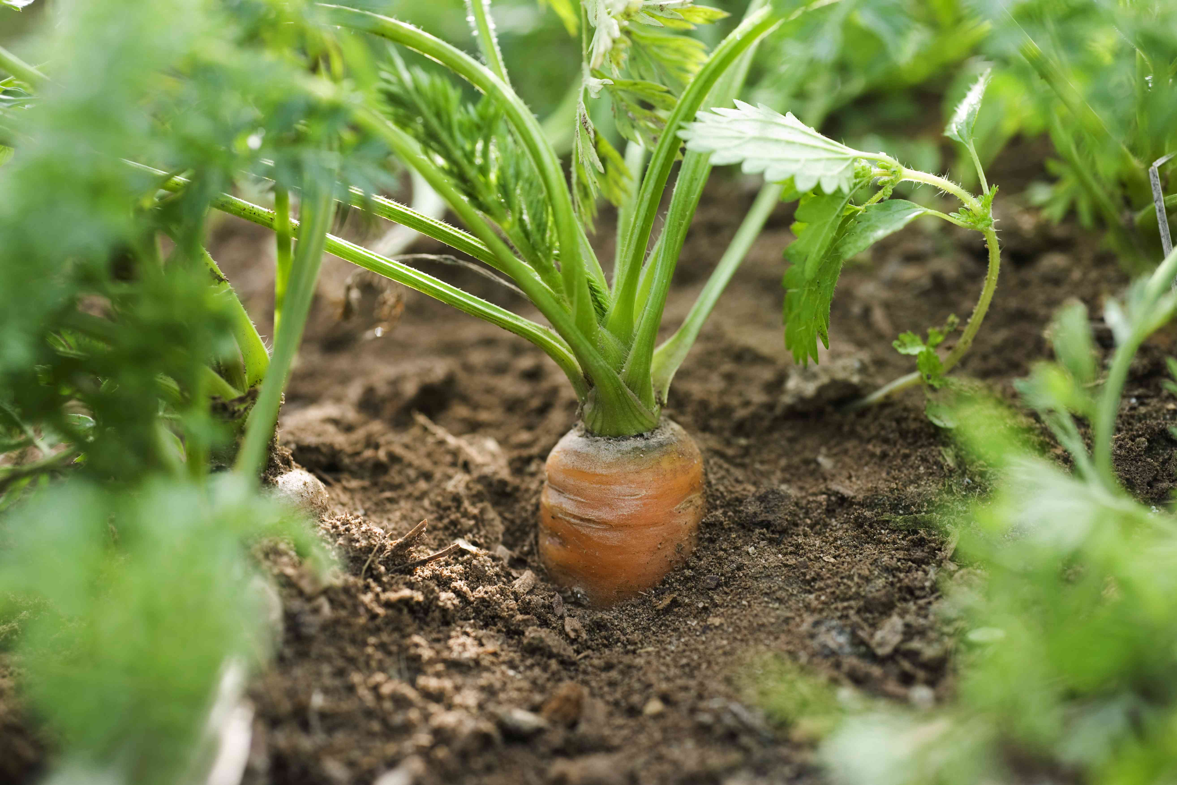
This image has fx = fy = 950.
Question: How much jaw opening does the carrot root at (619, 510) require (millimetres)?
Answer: 43 mm

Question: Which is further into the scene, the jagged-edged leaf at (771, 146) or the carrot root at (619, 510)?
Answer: the carrot root

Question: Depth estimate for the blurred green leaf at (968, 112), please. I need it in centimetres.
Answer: 23 cm

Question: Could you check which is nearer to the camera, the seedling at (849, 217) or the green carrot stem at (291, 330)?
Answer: the green carrot stem

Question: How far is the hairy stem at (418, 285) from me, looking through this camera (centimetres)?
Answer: 22 cm

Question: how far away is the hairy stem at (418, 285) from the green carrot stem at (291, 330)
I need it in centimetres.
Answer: 4 cm

